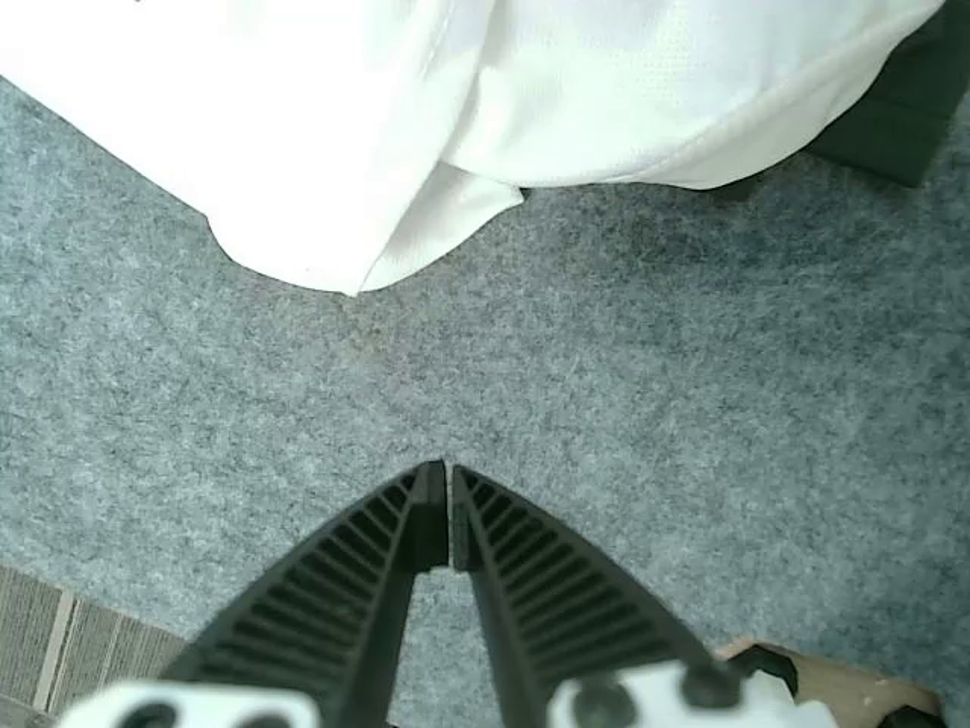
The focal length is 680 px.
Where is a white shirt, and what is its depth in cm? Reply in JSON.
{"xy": [453, 122], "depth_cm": 14.3}
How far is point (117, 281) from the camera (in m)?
0.218
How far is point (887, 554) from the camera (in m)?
0.213
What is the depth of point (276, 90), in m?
0.135
